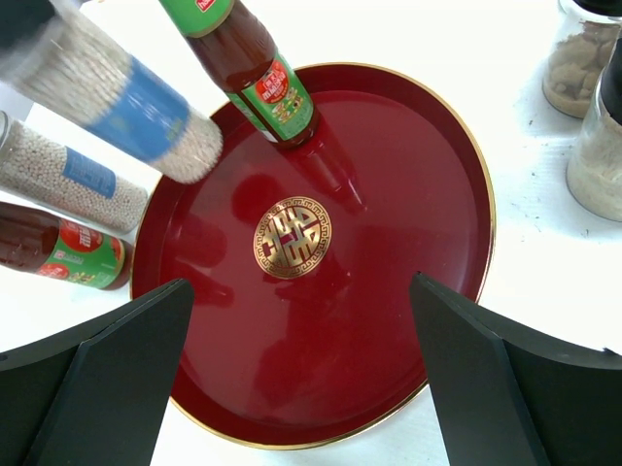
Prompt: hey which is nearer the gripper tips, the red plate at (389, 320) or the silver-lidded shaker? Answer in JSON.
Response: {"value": "red plate"}

